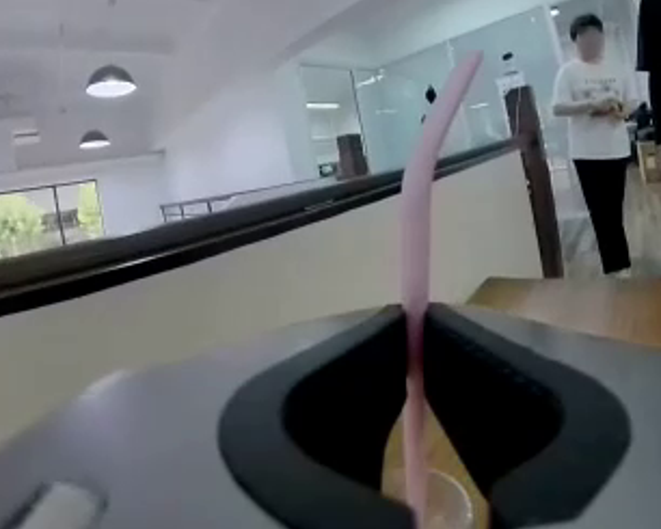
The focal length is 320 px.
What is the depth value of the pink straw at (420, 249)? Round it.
approximately 10 cm
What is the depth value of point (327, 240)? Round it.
approximately 44 cm
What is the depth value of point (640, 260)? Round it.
approximately 169 cm
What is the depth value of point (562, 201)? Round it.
approximately 300 cm
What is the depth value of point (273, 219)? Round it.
approximately 45 cm
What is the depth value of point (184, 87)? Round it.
approximately 437 cm
